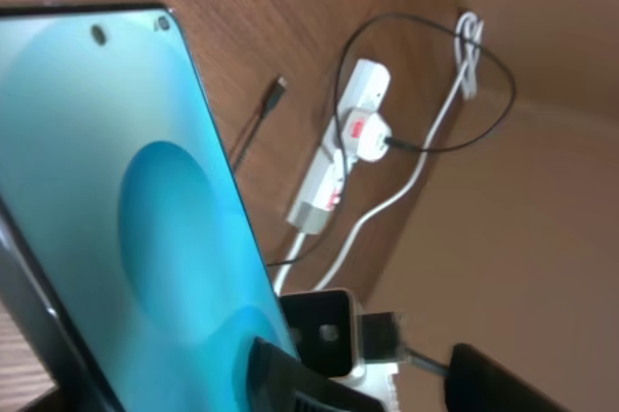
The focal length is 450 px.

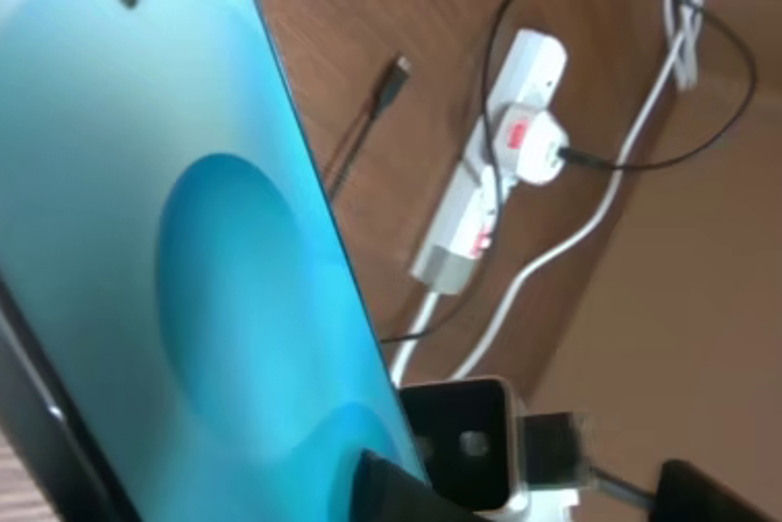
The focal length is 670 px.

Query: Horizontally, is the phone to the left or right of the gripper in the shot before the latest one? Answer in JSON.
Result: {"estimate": "left"}
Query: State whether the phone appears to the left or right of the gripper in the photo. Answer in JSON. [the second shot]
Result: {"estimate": "left"}
